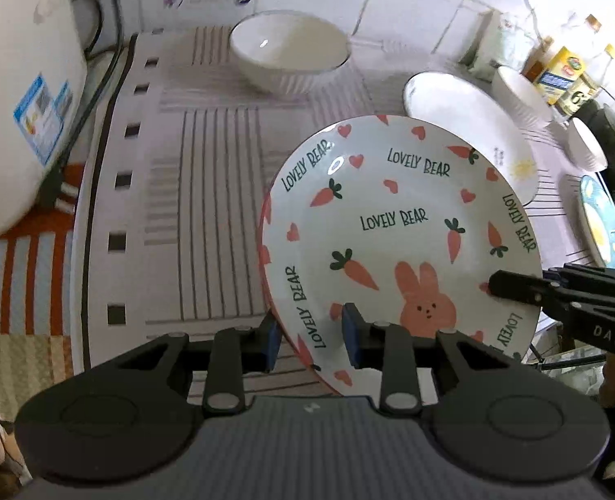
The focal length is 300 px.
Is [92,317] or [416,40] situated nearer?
[92,317]

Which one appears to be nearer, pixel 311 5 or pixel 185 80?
pixel 185 80

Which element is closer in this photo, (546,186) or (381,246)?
(381,246)

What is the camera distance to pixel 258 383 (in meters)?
0.197

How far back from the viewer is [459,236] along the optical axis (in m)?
0.200

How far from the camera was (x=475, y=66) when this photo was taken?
404 millimetres

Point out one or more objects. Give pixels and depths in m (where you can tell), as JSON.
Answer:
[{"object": "rabbit-and-carrot plate", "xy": [392, 235], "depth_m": 0.194}, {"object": "big white plate", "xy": [470, 125], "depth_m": 0.329}, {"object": "white rice cooker", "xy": [18, 113]}, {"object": "blue egg plate", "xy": [604, 223]}]

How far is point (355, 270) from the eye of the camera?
0.596 feet

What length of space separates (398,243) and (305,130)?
15.6 cm

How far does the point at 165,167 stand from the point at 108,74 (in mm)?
166

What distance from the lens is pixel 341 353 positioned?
153 millimetres

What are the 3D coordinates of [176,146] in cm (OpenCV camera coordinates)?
(-11.9, -9.4, 24.8)

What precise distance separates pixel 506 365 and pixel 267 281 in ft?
0.363

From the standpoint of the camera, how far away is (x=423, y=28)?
363 millimetres

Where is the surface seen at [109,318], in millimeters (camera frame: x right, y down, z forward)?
(-147, 52, 189)

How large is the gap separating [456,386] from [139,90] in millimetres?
357

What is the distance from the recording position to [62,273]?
191 millimetres

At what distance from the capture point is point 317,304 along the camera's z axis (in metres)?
0.166
